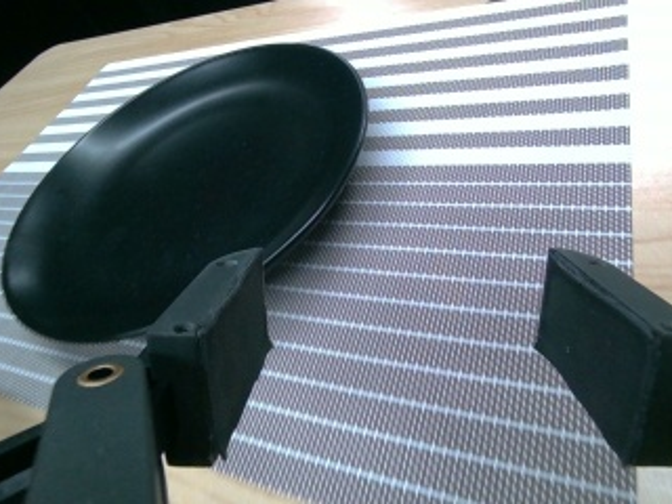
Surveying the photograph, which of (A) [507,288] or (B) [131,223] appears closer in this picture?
(A) [507,288]

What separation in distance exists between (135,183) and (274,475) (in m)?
0.203

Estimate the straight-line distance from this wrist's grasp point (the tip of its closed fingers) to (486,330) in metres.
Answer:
0.066

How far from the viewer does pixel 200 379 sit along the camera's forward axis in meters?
0.071

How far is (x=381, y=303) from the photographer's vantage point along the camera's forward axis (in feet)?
0.603

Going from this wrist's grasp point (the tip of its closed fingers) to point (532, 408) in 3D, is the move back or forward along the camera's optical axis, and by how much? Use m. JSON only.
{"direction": "forward", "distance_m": 0.028}

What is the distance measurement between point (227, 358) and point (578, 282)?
0.065m

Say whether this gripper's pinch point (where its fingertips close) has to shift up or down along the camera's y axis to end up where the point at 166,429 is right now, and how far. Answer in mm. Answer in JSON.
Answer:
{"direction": "down", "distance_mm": 21}

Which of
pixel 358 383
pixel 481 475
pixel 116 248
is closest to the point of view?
pixel 481 475

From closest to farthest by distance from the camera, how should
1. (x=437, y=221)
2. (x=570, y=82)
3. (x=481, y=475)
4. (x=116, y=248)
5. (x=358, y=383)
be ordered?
(x=481, y=475), (x=358, y=383), (x=437, y=221), (x=570, y=82), (x=116, y=248)

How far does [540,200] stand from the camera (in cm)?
18.5

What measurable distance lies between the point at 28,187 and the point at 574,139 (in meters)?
0.377

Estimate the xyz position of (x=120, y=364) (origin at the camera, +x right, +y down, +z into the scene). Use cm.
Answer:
(-3.2, 1.7, 7.0)

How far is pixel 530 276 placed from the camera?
0.167 meters

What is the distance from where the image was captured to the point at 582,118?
203mm

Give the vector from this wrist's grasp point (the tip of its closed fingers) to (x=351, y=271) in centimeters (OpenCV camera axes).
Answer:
(-0.9, 0.2, 8.8)

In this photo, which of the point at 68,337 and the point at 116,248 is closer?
the point at 68,337

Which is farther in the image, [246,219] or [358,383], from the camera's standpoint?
[246,219]

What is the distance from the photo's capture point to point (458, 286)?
0.175 meters

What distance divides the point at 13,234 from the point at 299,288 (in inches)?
6.92

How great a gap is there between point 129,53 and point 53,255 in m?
0.290

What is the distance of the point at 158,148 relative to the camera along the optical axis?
0.304 m

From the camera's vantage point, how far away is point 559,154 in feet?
0.642

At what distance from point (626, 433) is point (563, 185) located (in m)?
0.138

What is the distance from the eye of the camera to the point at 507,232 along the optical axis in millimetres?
182

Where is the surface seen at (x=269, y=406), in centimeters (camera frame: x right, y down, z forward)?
(-2.5, 5.8, 17.5)

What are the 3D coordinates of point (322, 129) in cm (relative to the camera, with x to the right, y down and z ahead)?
(-0.7, -6.6, 24.5)
